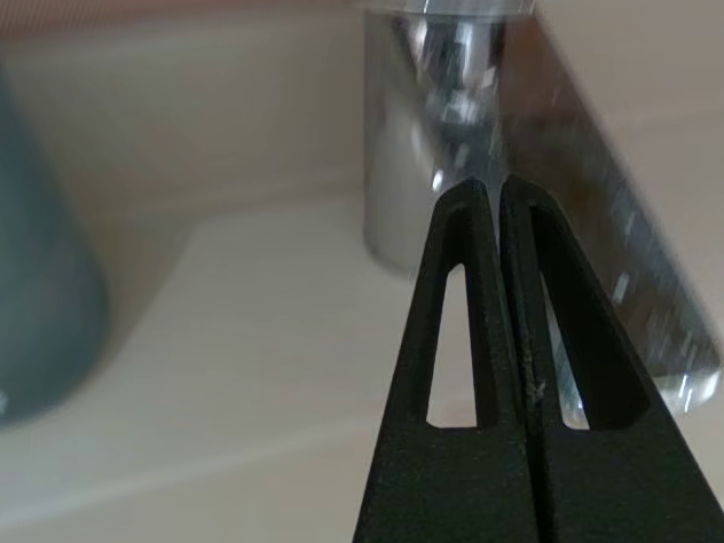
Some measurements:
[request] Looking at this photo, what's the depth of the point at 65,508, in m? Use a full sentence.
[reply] In this image, the depth of the point at 65,508 is roughly 0.267 m.
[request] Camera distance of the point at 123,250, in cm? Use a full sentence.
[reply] In this image, the depth of the point at 123,250 is roughly 31.8 cm.
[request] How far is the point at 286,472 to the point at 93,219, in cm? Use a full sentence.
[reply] The actual distance between the point at 286,472 and the point at 93,219 is close to 12.9 cm.
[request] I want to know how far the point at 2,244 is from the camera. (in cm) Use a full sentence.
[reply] From the lens, the point at 2,244 is about 20.8 cm away.
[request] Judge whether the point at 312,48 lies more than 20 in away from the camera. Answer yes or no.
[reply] no
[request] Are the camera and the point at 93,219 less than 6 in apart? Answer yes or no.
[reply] no
